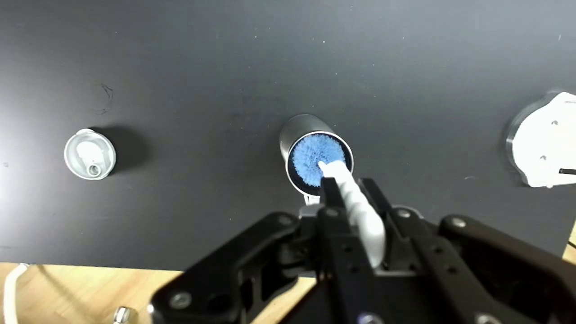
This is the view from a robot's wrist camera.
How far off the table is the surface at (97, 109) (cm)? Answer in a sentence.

Its height is 0.0 cm.

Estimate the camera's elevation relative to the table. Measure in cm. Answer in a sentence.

It's 62.1 cm up.

